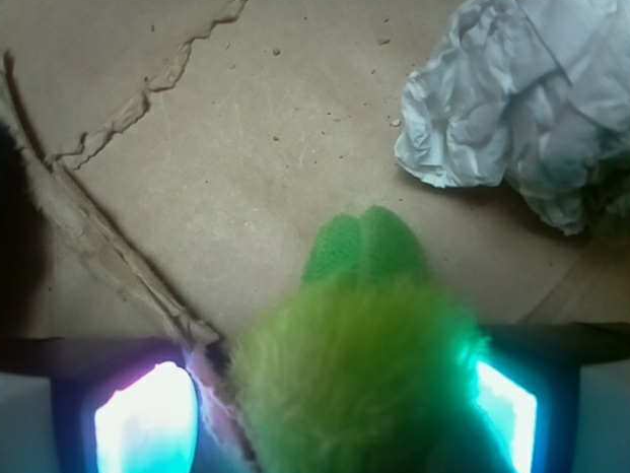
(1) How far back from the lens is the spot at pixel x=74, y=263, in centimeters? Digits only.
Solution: 7.6
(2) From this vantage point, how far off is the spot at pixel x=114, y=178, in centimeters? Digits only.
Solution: 7.8
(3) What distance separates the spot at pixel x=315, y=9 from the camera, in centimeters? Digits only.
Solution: 7.6
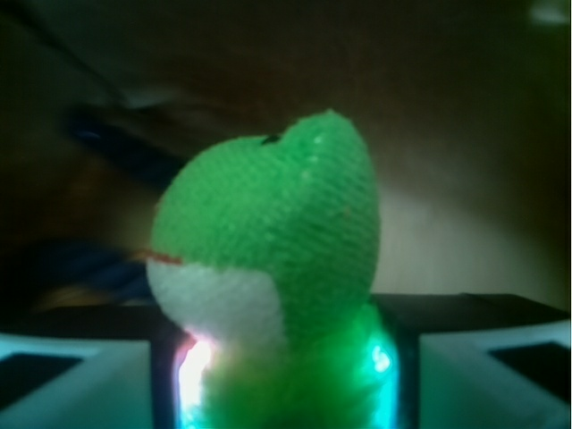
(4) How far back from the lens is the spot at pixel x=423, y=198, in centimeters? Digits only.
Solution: 13.5
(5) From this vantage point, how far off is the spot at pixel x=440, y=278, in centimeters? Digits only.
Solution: 12.4
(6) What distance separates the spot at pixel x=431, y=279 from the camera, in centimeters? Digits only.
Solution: 12.4
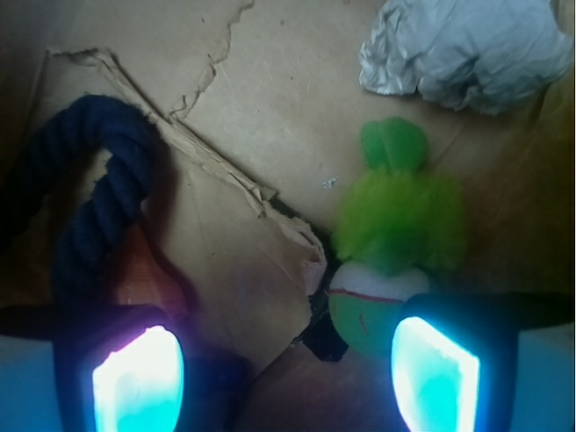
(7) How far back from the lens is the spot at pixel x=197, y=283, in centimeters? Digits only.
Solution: 14.6
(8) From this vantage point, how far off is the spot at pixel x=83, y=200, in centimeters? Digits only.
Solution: 14.8
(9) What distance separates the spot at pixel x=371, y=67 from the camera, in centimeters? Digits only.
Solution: 10.0
